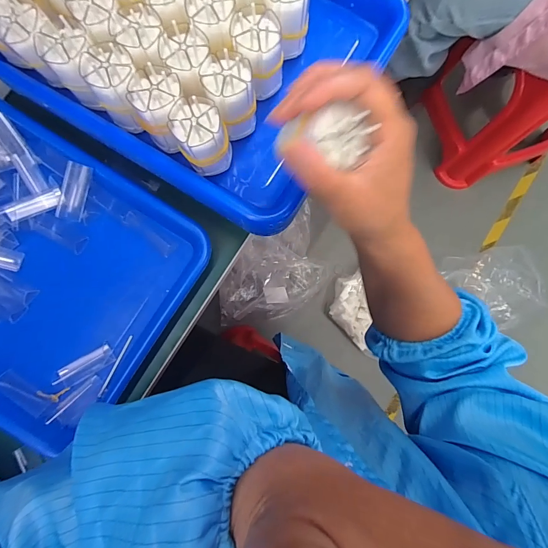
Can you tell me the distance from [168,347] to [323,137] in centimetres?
24.8

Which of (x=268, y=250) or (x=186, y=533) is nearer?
(x=186, y=533)

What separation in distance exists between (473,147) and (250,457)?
108.6 cm

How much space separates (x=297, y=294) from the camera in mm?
1015

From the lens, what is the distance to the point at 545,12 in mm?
580

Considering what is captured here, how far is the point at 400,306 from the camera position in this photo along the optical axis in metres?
0.290

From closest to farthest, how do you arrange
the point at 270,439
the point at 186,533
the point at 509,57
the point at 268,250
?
the point at 186,533
the point at 270,439
the point at 509,57
the point at 268,250

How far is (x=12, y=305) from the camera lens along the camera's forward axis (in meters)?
0.323

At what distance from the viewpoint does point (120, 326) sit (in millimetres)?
331

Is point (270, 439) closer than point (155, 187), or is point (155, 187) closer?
point (270, 439)

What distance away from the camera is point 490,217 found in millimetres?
1086

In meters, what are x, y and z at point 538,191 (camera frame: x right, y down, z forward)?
(0.978, -0.304, 1.241)

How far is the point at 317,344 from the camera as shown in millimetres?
1035

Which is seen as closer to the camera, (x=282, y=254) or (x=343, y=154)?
(x=343, y=154)

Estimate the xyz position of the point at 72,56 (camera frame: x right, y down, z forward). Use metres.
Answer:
(-0.153, -0.165, 0.256)

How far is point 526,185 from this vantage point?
108.2cm

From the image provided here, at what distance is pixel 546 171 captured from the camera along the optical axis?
3.987ft

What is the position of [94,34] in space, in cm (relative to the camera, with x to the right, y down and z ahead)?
(-14.1, -18.8, 26.4)

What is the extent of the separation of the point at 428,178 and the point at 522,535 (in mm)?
1087

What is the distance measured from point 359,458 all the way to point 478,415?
3.85 inches

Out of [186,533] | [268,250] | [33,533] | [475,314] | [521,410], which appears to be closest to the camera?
[186,533]

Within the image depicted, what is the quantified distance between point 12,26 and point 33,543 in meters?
0.344

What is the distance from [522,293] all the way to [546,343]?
611 mm
